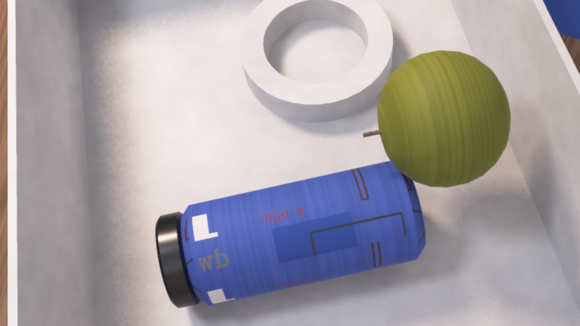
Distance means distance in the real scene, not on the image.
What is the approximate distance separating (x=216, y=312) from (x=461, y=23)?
0.279 m

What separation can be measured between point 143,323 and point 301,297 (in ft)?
0.331

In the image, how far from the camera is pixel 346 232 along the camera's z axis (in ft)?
1.291

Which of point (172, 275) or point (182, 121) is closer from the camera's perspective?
point (172, 275)

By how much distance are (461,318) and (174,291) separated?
173 mm

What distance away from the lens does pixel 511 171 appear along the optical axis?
1.524 feet

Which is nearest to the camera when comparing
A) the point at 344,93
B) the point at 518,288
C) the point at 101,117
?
the point at 518,288

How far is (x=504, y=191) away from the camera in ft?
1.503

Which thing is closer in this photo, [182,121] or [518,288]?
[518,288]

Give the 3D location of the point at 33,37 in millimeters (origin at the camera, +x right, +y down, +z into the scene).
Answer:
(-162, -79, 440)

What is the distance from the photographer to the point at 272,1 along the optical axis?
522 millimetres

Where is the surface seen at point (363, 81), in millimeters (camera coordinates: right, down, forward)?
(51, -57, 481)

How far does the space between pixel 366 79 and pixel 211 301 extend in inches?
7.32

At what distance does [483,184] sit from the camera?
1.515 feet

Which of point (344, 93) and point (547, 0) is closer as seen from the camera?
point (344, 93)

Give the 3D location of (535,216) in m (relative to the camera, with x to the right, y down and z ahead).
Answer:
(0.158, 0.034, 0.448)

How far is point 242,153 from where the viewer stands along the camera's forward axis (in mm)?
490

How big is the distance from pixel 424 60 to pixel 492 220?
0.435 feet

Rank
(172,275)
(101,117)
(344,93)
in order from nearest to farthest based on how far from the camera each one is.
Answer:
(172,275), (344,93), (101,117)

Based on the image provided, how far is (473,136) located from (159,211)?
0.222 m

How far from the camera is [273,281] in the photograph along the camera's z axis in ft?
1.319

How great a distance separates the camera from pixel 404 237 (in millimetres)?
396

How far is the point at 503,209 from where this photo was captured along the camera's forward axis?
452mm
